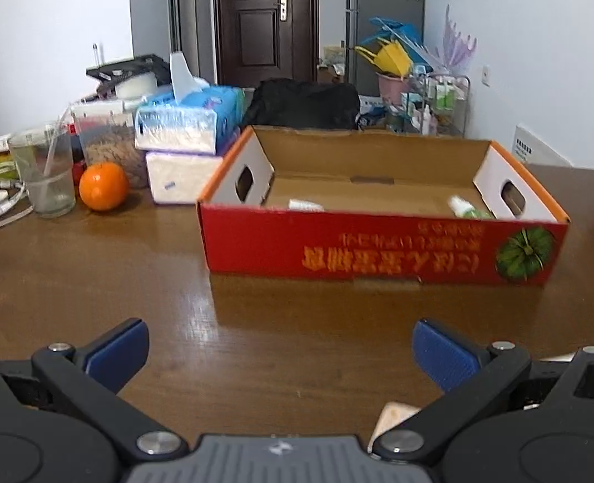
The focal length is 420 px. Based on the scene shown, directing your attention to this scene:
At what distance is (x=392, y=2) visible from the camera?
258.4 centimetres

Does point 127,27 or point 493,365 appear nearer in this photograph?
point 493,365

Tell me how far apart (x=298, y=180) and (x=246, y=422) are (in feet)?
1.19

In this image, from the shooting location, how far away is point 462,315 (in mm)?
323

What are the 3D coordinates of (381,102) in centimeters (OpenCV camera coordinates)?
(60.6, -98.5, 280.6)

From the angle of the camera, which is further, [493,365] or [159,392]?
[159,392]

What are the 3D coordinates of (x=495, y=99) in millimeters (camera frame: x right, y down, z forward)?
(891, -618, 1630)

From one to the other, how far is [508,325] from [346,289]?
0.14 metres

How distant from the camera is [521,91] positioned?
1387 millimetres

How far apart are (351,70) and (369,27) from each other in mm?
373

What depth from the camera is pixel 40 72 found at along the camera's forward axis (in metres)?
2.40

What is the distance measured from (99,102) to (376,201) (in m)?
0.38

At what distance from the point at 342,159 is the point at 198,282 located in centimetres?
27.1

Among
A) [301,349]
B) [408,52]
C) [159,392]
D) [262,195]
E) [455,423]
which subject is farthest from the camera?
[408,52]

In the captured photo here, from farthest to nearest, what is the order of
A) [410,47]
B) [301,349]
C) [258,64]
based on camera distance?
[258,64], [410,47], [301,349]

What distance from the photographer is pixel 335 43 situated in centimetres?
429.7

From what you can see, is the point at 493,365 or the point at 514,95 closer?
the point at 493,365

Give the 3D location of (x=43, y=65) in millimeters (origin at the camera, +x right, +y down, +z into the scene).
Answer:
(-1814, -1236, 2377)

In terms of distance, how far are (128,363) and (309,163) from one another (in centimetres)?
45.6

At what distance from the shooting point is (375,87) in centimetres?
287.9

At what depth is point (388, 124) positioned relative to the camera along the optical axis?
8.347ft

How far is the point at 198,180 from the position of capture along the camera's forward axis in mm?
473

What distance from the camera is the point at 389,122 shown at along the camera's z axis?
8.292ft
